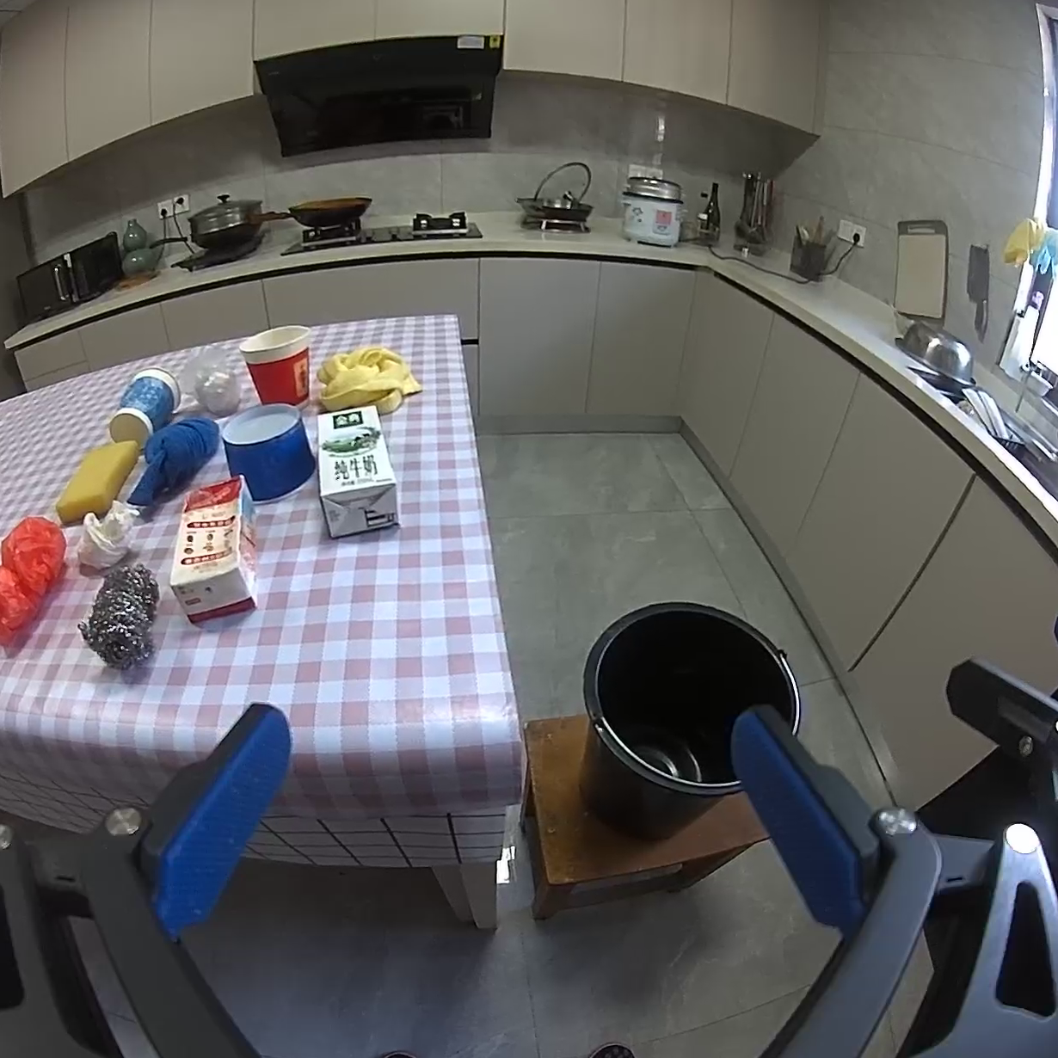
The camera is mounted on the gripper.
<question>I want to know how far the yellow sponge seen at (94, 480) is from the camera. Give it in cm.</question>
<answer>38.8 cm</answer>
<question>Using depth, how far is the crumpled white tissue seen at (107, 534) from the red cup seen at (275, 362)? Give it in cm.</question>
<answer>24.0 cm</answer>
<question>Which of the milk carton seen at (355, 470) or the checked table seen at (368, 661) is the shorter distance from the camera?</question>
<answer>the checked table</answer>
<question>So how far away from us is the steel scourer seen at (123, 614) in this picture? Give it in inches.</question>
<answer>10.0 in</answer>
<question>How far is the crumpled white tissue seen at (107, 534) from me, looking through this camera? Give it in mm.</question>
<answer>326 mm</answer>
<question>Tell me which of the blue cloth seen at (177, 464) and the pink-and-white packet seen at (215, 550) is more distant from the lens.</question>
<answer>the blue cloth</answer>
